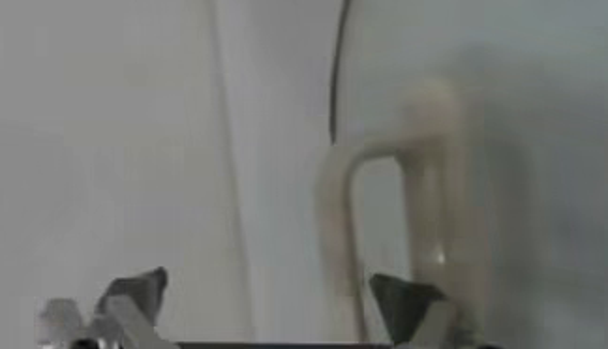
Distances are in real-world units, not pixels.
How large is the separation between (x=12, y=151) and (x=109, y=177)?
9.0 cm

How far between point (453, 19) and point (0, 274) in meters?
0.475

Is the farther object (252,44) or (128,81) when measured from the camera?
(128,81)

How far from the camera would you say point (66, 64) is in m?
0.536

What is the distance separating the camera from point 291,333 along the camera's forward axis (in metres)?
0.520

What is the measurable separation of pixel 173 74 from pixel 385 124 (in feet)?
1.036

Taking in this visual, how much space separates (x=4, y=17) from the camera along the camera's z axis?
51.3 cm

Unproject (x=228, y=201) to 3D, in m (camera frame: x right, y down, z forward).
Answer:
(-0.076, 0.026, 0.604)

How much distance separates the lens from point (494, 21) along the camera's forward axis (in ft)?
0.718

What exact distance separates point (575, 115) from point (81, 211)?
1.534 ft

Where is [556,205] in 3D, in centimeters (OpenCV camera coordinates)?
(8.1, 1.0, 21.0)

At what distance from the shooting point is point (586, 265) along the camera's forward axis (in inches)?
8.01

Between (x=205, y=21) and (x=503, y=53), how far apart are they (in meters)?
0.402

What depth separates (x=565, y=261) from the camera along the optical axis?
0.695ft

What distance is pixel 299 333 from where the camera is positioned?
1.635ft

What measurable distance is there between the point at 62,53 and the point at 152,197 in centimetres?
15.7

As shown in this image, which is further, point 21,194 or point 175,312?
point 175,312

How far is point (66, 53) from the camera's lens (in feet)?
1.755

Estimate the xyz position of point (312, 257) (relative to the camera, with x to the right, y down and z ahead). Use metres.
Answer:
(0.005, 0.057, 0.437)

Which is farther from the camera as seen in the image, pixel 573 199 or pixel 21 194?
pixel 21 194

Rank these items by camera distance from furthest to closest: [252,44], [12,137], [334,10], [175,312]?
[175,312] → [12,137] → [252,44] → [334,10]

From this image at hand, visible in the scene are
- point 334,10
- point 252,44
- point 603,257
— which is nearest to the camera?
point 603,257

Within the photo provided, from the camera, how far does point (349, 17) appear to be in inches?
12.46
